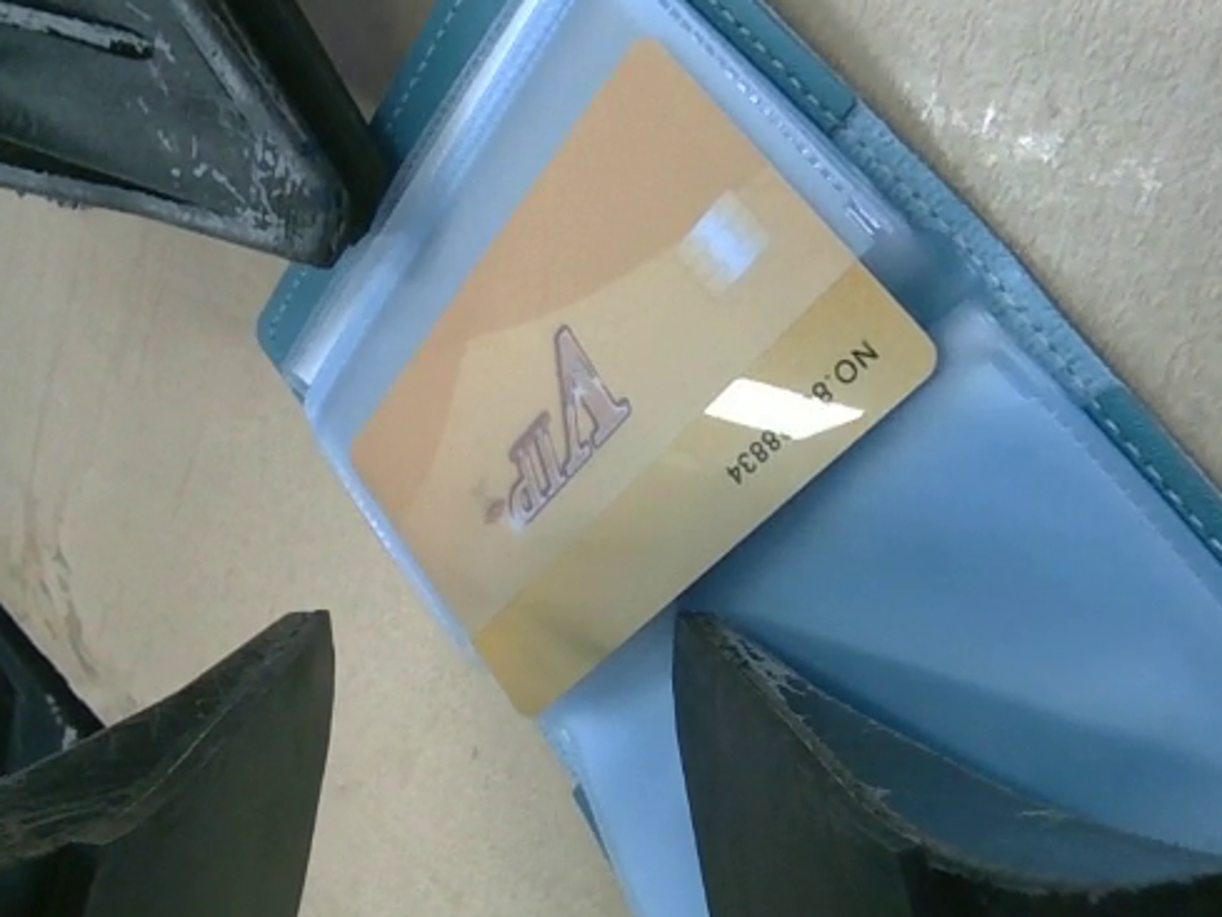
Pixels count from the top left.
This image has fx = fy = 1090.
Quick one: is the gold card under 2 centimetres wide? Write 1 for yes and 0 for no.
0
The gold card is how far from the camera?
About 13.3 centimetres.
